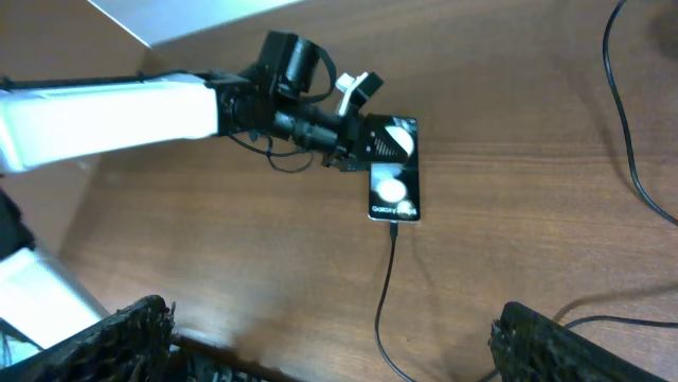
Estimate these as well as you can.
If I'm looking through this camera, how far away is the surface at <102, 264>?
~74.8 cm.

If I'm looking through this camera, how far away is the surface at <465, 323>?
~39.7 cm.

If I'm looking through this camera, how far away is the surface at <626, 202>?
~37.1 cm.

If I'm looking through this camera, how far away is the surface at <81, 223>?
~85.2 cm.

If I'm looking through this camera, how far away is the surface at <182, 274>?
~62.8 cm.

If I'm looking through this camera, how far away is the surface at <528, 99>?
~46.3 cm.

